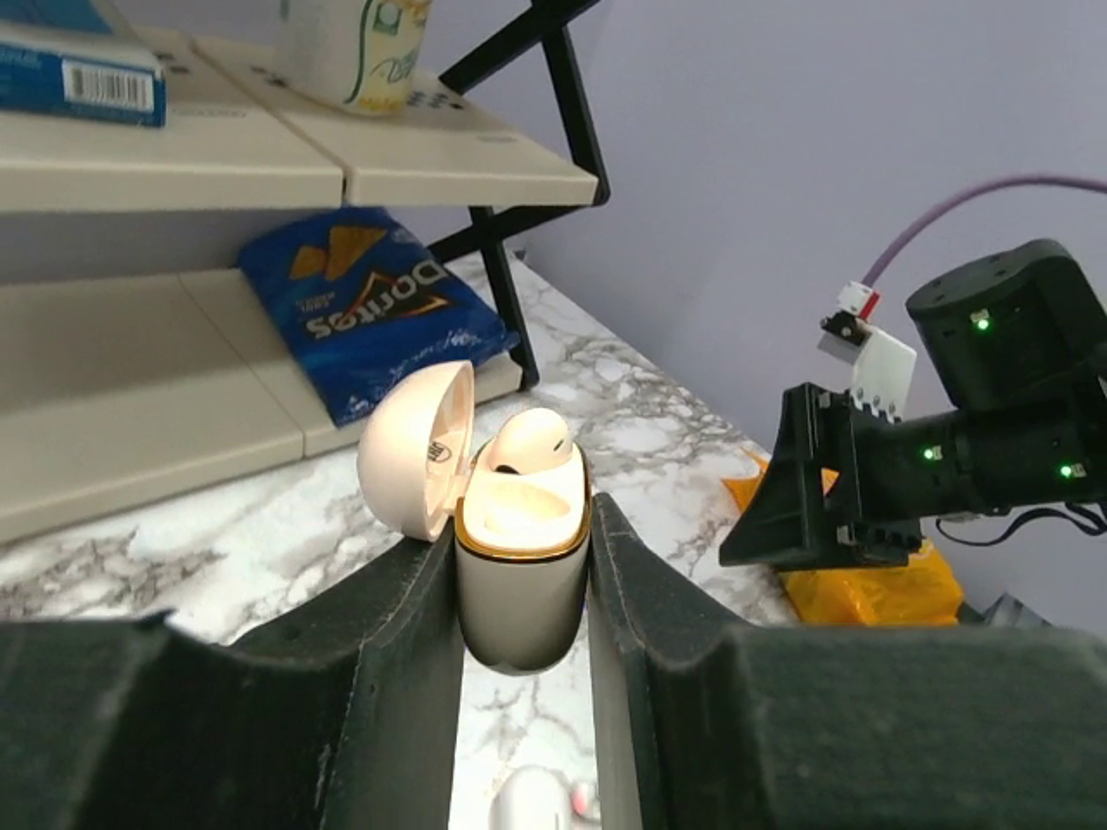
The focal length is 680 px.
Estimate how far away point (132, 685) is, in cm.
3.3
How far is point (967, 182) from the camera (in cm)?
63.0
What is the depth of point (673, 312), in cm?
87.1
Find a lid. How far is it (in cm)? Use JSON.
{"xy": [412, 450], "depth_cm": 10.4}
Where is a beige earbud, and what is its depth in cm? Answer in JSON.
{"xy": [531, 441], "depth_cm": 12.8}
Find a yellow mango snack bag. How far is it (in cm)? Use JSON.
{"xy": [921, 592], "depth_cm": 56.0}
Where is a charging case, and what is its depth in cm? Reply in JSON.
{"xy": [521, 526], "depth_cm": 11.0}
